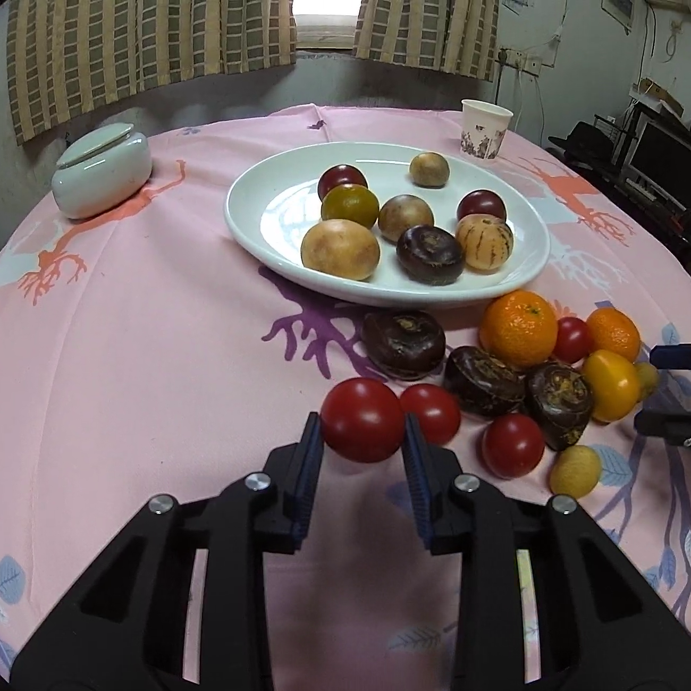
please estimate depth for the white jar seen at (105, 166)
approx. 23.4 cm
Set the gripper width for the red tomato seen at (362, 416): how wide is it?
approx. 2.8 cm
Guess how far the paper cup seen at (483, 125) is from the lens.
approx. 34.0 cm
